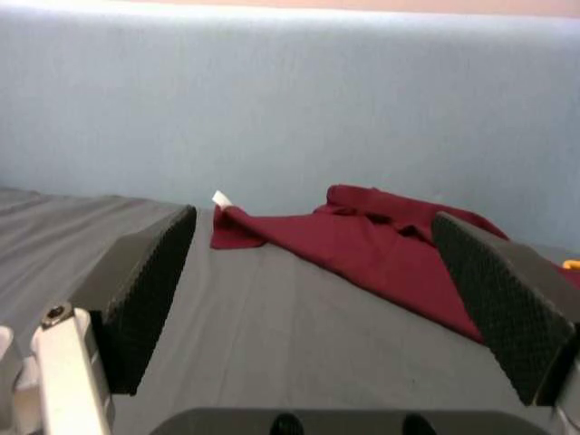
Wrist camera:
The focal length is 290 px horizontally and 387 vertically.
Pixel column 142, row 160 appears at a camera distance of 527mm.
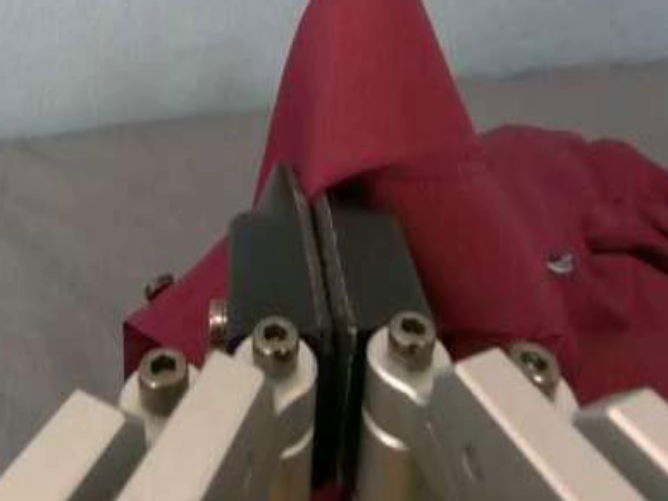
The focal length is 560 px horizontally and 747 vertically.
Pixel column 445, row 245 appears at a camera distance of 142mm.
